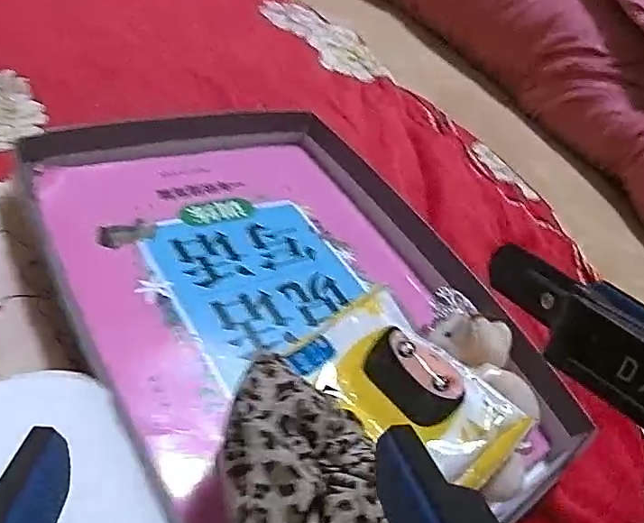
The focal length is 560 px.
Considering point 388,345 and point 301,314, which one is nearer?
point 388,345

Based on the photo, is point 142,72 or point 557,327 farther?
point 142,72

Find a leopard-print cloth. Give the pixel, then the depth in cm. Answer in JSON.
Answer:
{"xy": [305, 499], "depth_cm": 14.4}

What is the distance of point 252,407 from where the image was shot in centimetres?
17.0

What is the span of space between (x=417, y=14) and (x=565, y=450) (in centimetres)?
76.2

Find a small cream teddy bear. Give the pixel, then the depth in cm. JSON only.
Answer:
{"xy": [481, 337], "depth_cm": 28.1}

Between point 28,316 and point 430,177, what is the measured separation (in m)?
0.324

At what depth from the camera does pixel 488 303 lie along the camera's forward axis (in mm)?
327

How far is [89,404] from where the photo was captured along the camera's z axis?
159mm

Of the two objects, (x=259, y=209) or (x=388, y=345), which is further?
(x=259, y=209)

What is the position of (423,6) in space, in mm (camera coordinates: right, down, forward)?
(176, -408, 820)

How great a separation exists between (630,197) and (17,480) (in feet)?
2.246

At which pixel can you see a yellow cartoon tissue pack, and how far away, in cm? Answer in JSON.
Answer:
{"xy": [429, 391], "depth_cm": 24.7}

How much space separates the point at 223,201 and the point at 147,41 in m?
0.254

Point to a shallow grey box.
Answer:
(43, 193)

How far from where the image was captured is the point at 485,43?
0.732 m

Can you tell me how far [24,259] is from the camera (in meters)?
0.262

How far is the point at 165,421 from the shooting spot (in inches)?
8.91

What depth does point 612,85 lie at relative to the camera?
58.5 cm

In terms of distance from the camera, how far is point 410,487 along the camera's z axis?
0.099 metres

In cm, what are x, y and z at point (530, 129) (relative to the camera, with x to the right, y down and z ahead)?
(27.6, -17.1, 67.4)
